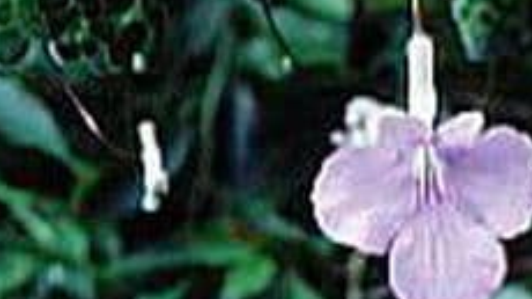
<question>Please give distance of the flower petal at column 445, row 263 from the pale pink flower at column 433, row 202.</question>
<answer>0.6 cm.</answer>
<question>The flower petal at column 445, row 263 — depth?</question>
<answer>42.5 cm.</answer>
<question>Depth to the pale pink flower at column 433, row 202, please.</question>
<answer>42.6 cm.</answer>
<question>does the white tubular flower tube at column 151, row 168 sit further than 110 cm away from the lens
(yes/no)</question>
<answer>No.</answer>
